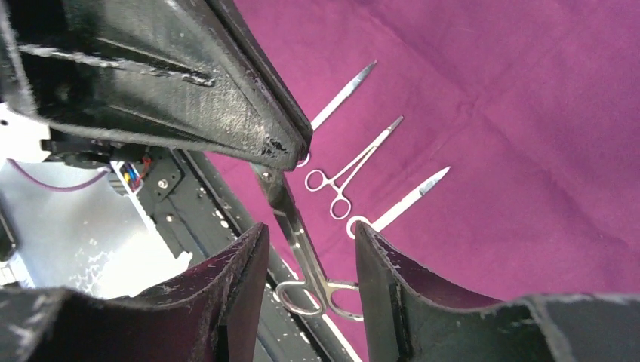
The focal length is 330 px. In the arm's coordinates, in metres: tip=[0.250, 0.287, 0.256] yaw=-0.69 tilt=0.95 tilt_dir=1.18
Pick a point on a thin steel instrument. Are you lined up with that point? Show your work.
Thin steel instrument: pixel (419, 191)
Where the gripper would land, going straight down: (311, 228)
Offset right in the picture ≈ 0.026 m
Offset up in the picture ≈ 0.015 m
Picture right, in the arm's axes = (cos(yaw), sin(yaw)) = (cos(-0.69), sin(-0.69)) = (0.771, -0.637)
Picture up, in the arm's axes = (-sin(yaw), cos(yaw)) = (0.637, 0.771)
Move = offset right × picture right + offset up × picture up = 0.026 × (0.771, -0.637) + 0.015 × (0.637, 0.771) = (0.030, -0.005) m
Target = tip + move = (0.250, 0.287) + (0.030, -0.005) = (0.280, 0.282) m
Length of the move = √(0.030² + (-0.005)²) = 0.030 m
Lined up (within 0.02 m)? 0.030 ≥ 0.02, so no
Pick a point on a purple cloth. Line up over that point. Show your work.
Purple cloth: pixel (507, 75)
Where the gripper would land, going straight down: (311, 228)
Offset right in the picture ≈ 0.113 m
Offset up in the picture ≈ 0.132 m
Picture right, in the arm's axes = (cos(yaw), sin(yaw)) = (cos(-0.69), sin(-0.69)) = (0.771, -0.637)
Picture up, in the arm's axes = (-sin(yaw), cos(yaw)) = (0.637, 0.771)
Move = offset right × picture right + offset up × picture up = 0.113 × (0.771, -0.637) + 0.132 × (0.637, 0.771) = (0.171, 0.030) m
Target = tip + move = (0.250, 0.287) + (0.171, 0.030) = (0.421, 0.317) m
Length of the move = √(0.171² + 0.030²) = 0.174 m
Lined up already (within 0.02 m)? 0.174 ≥ 0.02, so no
